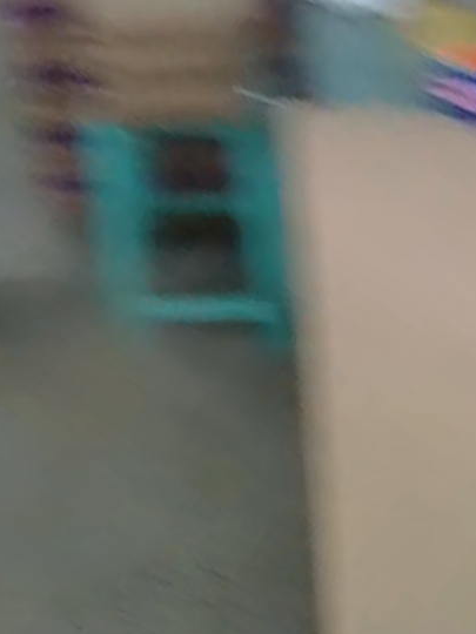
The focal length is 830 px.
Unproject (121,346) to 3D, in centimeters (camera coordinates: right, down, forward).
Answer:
(-24.4, 7.0, 180.1)

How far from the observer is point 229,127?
176.0cm

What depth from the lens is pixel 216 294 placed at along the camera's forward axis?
185.6cm

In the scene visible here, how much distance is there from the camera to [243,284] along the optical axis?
1750 millimetres

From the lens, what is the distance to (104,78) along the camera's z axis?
1935 millimetres

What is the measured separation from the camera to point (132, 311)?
76.54 inches

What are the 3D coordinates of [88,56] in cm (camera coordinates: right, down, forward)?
(-32.4, -56.8, 196.5)

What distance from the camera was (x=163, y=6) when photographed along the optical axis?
5.999 ft

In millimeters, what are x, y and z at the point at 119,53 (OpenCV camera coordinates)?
(-249, -560, 1905)

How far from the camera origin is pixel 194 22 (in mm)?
1766

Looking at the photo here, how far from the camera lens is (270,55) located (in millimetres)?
1613

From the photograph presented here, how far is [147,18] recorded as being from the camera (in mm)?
1867
